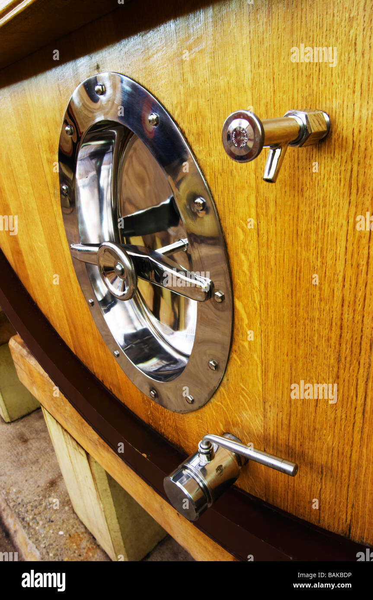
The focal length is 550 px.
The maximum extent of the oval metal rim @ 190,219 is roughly 48.9 cm.
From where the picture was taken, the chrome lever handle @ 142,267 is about 82.0 cm away.
